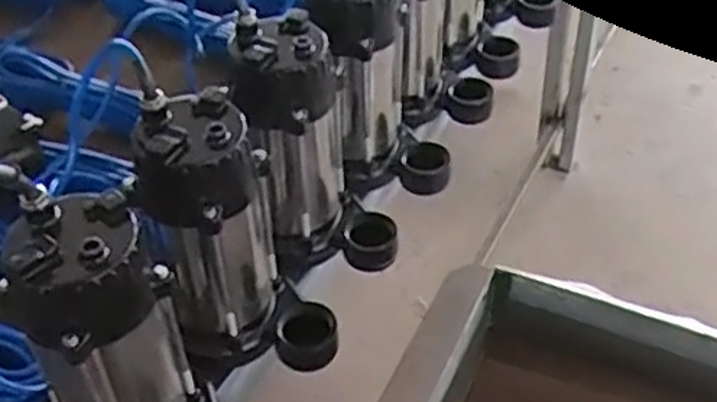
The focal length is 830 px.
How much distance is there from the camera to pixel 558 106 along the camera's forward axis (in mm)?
2067

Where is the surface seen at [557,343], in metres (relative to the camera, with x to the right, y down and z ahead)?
(0.210, 0.150, 0.878)

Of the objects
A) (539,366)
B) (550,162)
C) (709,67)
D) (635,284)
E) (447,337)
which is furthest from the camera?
(709,67)

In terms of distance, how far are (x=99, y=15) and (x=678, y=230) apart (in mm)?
1492

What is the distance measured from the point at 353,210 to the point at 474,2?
14.56 inches

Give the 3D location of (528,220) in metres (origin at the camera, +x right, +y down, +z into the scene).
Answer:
(0.410, 0.047, 2.000)

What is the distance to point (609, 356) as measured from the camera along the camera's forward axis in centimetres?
87.3

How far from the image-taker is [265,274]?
759 millimetres

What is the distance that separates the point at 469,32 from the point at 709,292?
116.3cm

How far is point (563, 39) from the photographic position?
197.3cm

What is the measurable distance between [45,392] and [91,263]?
0.226m

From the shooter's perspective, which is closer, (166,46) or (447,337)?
(447,337)

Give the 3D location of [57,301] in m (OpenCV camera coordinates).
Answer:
(-0.193, 0.064, 0.542)

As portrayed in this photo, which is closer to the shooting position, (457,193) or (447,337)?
(447,337)

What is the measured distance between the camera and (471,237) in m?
2.235

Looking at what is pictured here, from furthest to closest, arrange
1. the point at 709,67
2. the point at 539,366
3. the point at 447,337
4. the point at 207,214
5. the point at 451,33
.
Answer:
the point at 709,67, the point at 451,33, the point at 539,366, the point at 447,337, the point at 207,214

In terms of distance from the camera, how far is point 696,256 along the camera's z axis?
201.5 cm

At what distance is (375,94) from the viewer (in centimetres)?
88.4

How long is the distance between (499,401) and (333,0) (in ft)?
1.419

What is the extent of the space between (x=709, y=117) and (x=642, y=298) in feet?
2.454

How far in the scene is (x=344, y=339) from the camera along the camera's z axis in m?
1.877

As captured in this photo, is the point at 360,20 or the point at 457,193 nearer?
the point at 360,20

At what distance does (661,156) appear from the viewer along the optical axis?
228.1 centimetres
